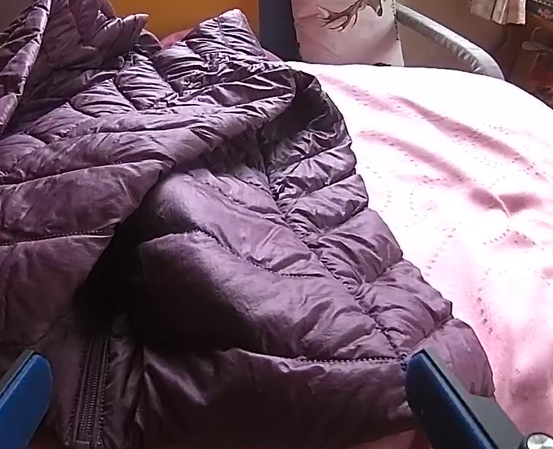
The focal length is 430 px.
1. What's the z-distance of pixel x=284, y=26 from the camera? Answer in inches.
That's 42.1 inches.
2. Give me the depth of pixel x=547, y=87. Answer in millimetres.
Roughly 1568 millimetres.
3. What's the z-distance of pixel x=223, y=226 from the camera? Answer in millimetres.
I'd estimate 229 millimetres.
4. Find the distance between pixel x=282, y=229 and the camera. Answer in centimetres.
Close to 25.4 centimetres.
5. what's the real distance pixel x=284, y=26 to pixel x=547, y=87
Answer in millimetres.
Around 1277 millimetres, point to point.
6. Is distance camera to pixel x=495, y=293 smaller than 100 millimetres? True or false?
false
